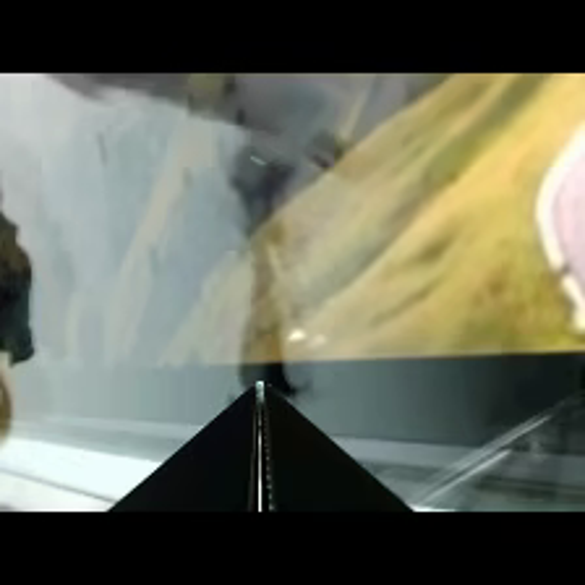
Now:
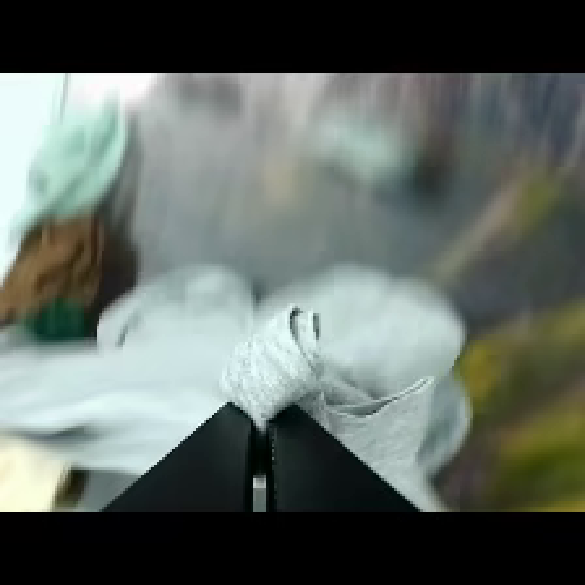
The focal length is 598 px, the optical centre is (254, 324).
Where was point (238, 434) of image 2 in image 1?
on the gripper
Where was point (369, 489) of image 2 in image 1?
on the gripper
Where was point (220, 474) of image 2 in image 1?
on the gripper
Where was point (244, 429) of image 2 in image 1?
on the gripper
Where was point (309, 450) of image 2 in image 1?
on the gripper
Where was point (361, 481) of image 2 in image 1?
on the gripper
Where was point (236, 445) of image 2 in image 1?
on the gripper
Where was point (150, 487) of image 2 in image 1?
on the gripper
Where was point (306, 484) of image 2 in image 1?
on the gripper
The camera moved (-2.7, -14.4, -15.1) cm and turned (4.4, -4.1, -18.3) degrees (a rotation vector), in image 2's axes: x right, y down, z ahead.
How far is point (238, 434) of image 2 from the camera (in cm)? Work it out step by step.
In image 1: it moves with the camera, so can't triangulate
Depth: about 15.9 cm
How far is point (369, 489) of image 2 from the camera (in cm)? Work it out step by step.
In image 1: it moves with the camera, so can't triangulate
Depth: about 13.5 cm
